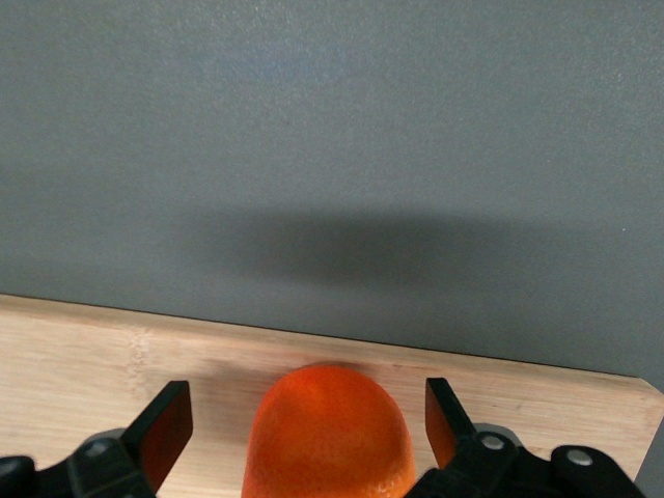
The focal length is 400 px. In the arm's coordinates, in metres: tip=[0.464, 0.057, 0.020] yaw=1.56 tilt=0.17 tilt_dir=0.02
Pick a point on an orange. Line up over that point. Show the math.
Orange: pixel (330, 430)
Where the gripper would land: (309, 405)
Error right in the image ≈ 0.009 m
Error up in the image ≈ 0.011 m, after correcting for the viewing angle (in raw pixels, the point is below the landing spot)
Image right, in the arm's axes = (cos(yaw), sin(yaw)) = (cos(1.56), sin(1.56)) = (0.011, 1.000)
Image up, in the arm's axes = (-sin(yaw), cos(yaw)) = (-1.000, 0.011)
Move = error right × image right + error up × image up = 0.009 × (0.011, 1.000) + 0.011 × (-1.000, 0.011) = (-0.011, 0.009) m
New position = tip + move = (0.464, 0.057) + (-0.011, 0.009) = (0.453, 0.066) m
Distance to move = √((-0.011)² + 0.009²) = 0.014 m
Lined up to begin with (within 0.02 m)? 0.014 < 0.02, so yes
